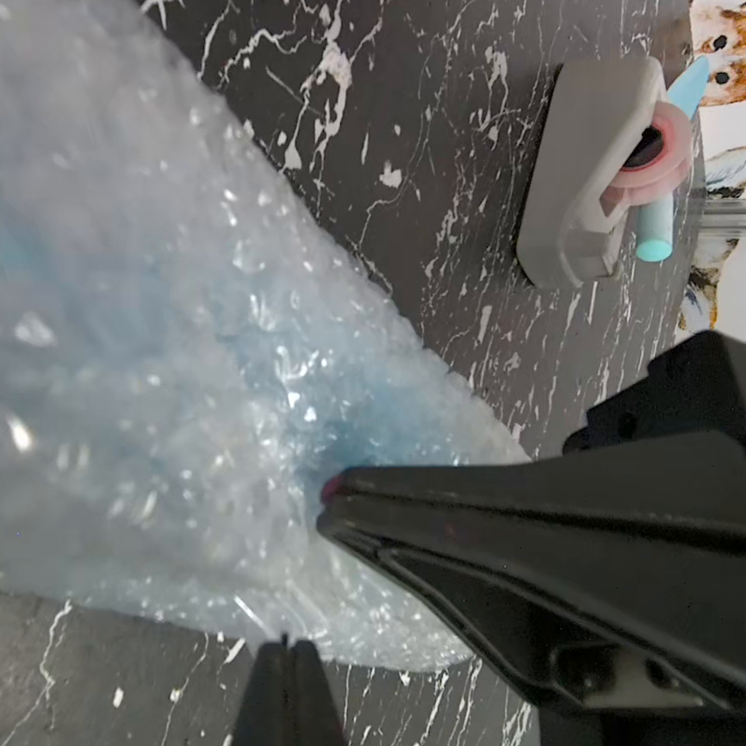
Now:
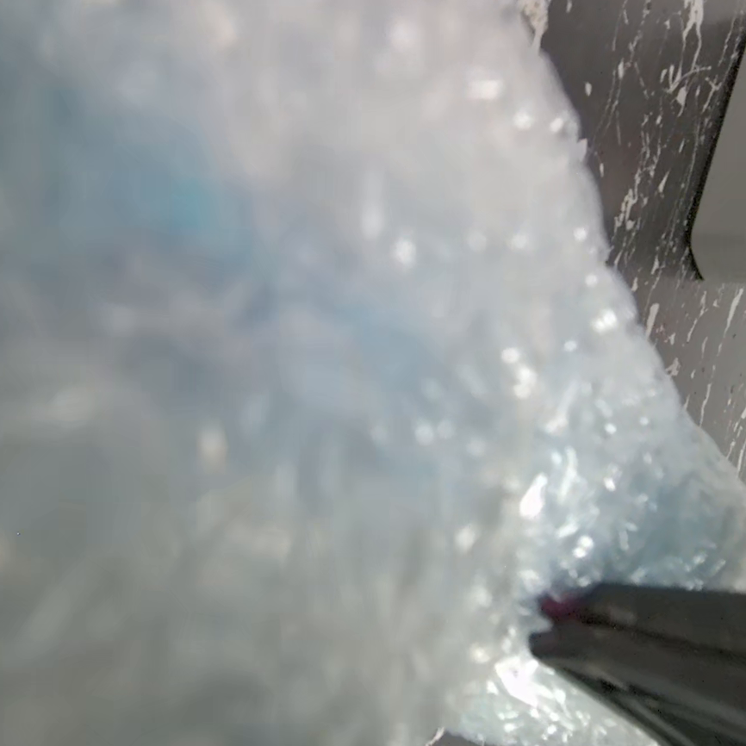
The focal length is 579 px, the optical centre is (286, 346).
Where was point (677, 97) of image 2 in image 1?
[489, 135]
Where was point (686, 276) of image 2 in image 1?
[516, 282]
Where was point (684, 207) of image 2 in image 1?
[507, 224]
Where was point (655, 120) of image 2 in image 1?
[469, 153]
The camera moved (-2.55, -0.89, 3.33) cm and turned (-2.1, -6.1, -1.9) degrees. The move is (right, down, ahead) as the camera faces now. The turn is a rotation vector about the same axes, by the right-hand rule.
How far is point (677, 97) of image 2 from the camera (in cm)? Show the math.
Same point in image 1: (489, 135)
Lens distortion: small, but non-square pixels can throw off triangulation
Depth ~ 22.7 cm
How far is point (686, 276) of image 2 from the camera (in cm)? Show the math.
Same point in image 1: (516, 282)
Lens distortion: small
With the camera's turn undone = (516, 282) rotated by (2.1, 6.1, 1.9) degrees = (595, 266)
Shift in x = 595 - 686 = -91 px
Pixels from centre = 595 - 286 = 309 px
Depth = (focal length * move right - pixels from centre * move ahead) / shift = (579 * (-2.55) - 309 * 3.33) / (-91) = (-1476.45 - 1028.97) / (-91) = -2505.42 / (-91) = 27.5 cm
